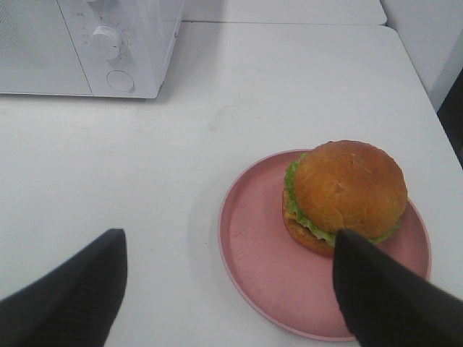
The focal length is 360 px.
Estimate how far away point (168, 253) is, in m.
0.383
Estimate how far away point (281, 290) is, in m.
0.352
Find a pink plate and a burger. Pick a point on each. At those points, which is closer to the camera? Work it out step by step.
Pink plate: at (260, 246), depth ≈ 38.2 cm
Burger: at (347, 189), depth ≈ 32.0 cm
Compare the depths: 32.0 < 38.2
Answer: burger
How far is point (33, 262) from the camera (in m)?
0.378
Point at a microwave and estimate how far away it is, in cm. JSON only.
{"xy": [109, 43], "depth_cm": 43.6}
